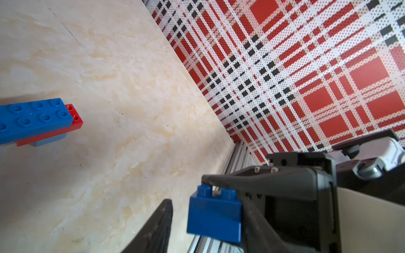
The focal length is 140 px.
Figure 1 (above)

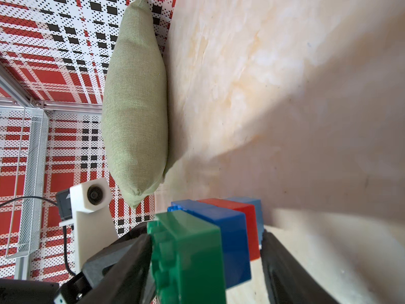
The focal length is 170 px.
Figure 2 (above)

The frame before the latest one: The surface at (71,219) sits 7.3 in from the camera.
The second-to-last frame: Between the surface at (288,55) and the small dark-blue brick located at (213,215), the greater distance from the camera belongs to the surface at (288,55).
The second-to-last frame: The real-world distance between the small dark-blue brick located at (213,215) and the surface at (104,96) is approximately 12.2 in.
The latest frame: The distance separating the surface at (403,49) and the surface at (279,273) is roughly 3.8 in.
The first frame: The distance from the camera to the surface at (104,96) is 11.4 in.
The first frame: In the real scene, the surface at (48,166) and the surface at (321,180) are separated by 12.2 in, point to point.
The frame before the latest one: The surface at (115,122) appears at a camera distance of 11.2 in.
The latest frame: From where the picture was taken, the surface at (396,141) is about 2.7 in away.
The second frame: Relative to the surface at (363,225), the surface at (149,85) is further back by 11.5 in.
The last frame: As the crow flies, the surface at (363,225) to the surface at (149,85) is 15.2 in.
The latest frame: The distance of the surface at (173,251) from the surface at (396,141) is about 3.9 in.
